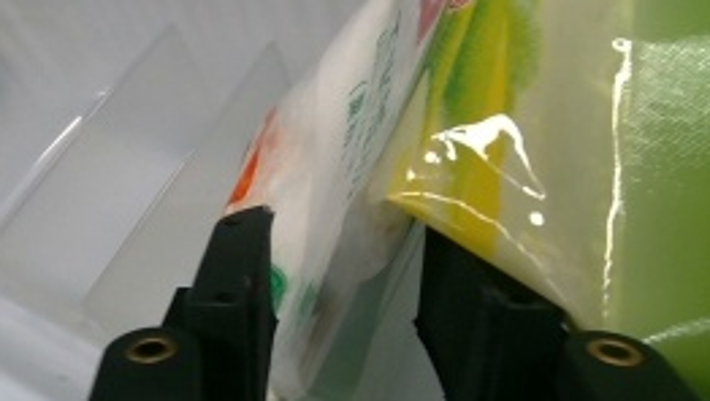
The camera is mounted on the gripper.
What distance separates the spot at (x=201, y=359) from the camera? No need to be exact.
Answer: 7 centimetres
Depth reading at the spot at (x=676, y=293)? No need to be exact.
Answer: 8 centimetres
What's the z-distance of the spot at (x=489, y=193) from the camera? No need to be exact.
Answer: 9 centimetres
Has the spot at (x=705, y=158) got more than 20 centimetres of space between it and the camera?
Answer: no
How far is the spot at (x=611, y=131) from where the picture was taken? No need to be exact.
Answer: 9 centimetres
Camera distance of the spot at (x=681, y=291)? No need to be exact.
Answer: 8 centimetres
